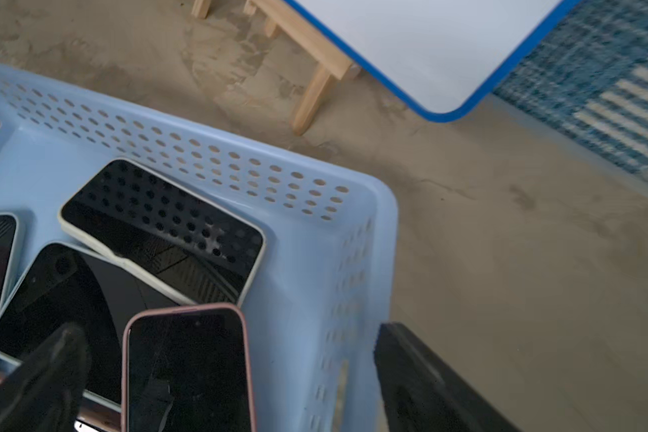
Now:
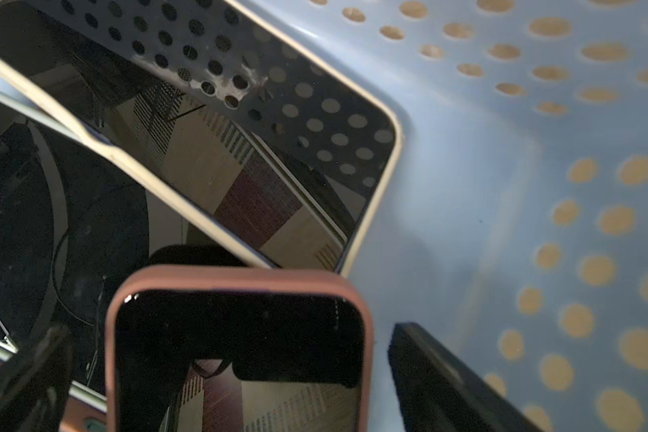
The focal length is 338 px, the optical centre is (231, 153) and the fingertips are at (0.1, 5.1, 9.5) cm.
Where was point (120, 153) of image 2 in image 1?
[129, 262]
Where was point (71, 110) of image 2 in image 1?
[103, 246]
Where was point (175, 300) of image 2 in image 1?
[155, 321]
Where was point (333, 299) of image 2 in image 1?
[226, 311]
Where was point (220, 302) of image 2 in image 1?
[176, 319]
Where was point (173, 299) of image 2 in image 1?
[154, 320]
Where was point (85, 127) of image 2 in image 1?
[112, 252]
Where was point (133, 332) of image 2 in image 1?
[135, 339]
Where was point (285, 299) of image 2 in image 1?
[205, 314]
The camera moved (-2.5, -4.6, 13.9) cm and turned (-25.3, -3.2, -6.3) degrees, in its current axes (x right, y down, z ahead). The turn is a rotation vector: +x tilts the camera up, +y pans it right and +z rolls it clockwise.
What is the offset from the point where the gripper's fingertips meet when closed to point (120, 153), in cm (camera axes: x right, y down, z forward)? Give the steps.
Match in image 1: (129, 262)
Lens distortion: small, but non-square pixels can throw off triangulation
Depth ≈ 11.3 cm
Right of the camera = (x − centre x) × depth / focal length = (120 − 231) × 11.3 / 338 = -3.7 cm
Down from the camera = (y − centre y) × depth / focal length = (153 − 153) × 11.3 / 338 = 0.0 cm
From the fingertips = (right, down, depth) − fingertips = (-3.7, 0.0, 11.3) − (0.1, 5.1, 9.5) = (-3.8, -5.1, 1.8) cm
Between the fingers? no
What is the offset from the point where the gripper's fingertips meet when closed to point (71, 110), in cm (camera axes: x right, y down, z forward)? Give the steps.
Match in image 1: (103, 246)
Lens distortion: small
With the camera's turn undone = (103, 246) rotated by (25.3, 3.2, 6.3) degrees = (125, 81)
Shift in x = 125 − 71 = 54 px
Pixels from centre = 125 − 231 = -106 px
Depth = (focal length × move right − pixels from centre × move ahead) / shift = (338 × (-2.5) − (-106) × 13.9) / 54 = (-845 − (-1473.4)) / 54 = 628.4 / 54 = 11.6 cm
Right of the camera = (x − centre x) × depth / focal length = (71 − 231) × 11.6 / 338 = -5.5 cm
Down from the camera = (y − centre y) × depth / focal length = (110 − 153) × 11.6 / 338 = -1.5 cm
From the fingertips = (right, down, depth) − fingertips = (-5.5, -1.5, 11.6) − (0.1, 5.1, 9.5) = (-5.6, -6.6, 2.1) cm
Between the fingers? no
